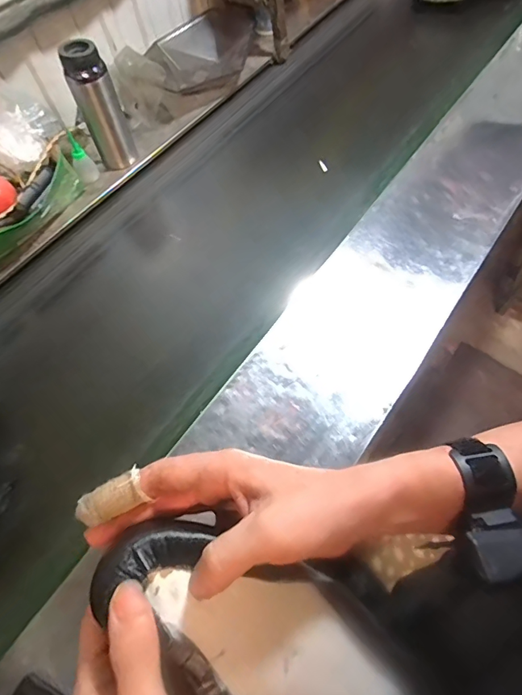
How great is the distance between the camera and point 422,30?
113.9cm

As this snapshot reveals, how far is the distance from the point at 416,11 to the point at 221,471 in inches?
54.01

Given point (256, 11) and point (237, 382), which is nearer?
point (237, 382)

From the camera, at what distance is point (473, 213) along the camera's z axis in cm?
82.7

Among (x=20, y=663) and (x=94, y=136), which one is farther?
(x=94, y=136)

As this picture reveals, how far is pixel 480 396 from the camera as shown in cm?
143.3

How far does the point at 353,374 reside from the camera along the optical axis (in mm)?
701

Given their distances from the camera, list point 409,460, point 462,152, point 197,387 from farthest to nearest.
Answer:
point 462,152
point 197,387
point 409,460

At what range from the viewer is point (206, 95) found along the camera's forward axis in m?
1.06

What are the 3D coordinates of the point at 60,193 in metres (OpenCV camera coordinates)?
(-0.384, -0.296, 0.852)

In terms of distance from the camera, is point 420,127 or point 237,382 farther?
point 420,127

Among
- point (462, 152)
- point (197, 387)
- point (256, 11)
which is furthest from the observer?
point (256, 11)

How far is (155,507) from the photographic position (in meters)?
0.28

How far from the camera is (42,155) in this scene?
2.689ft

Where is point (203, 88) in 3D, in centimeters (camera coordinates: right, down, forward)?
(-13.6, -61.6, 104.5)

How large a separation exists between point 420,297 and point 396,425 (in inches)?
32.28

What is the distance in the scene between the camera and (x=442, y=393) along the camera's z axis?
1482 mm

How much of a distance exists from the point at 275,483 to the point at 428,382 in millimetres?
1357

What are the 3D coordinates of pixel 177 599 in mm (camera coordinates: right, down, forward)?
(-46, 139, 249)

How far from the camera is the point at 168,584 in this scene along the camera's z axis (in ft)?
0.82

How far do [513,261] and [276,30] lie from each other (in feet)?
3.55

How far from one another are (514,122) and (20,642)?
1263 millimetres

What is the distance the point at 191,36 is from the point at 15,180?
1.916 feet
